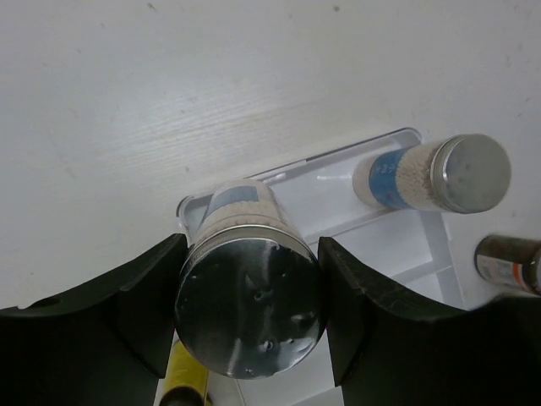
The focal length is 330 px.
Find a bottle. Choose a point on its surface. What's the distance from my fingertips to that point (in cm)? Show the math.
Where the fingertips would meet: at (252, 243), depth ≈ 14.9 cm
Bottle: at (508, 261), depth ≈ 36.4 cm
Ahead = object depth − fingertip depth = 36.4 − 14.9 = 21.5 cm
Right of the fingertips ≈ 27.7 cm
Down from the fingertips ≈ 4.5 cm
Distance = √(ahead² + right² + down²) = √(21.5² + 27.7² + 4.5²) = 35.4 cm
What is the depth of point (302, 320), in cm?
11.5
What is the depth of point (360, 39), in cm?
38.3
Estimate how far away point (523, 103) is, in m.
0.415
